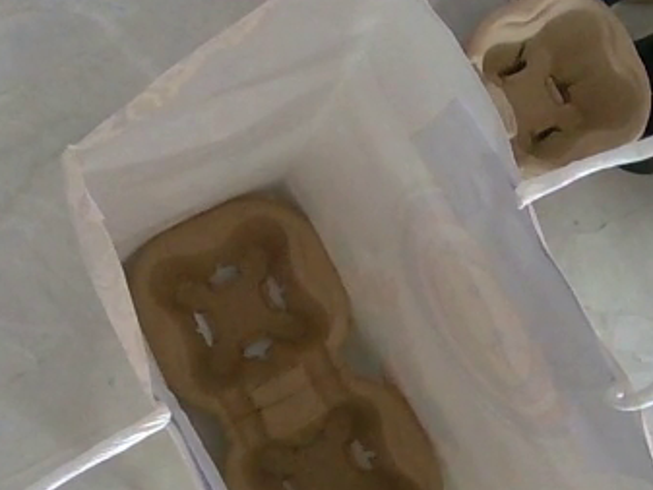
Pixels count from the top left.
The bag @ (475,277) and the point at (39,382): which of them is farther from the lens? The point at (39,382).
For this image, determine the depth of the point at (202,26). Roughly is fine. About 19in.
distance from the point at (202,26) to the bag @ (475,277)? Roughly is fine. About 11in.
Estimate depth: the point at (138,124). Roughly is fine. About 8in.
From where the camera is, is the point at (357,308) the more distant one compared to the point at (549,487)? Yes.
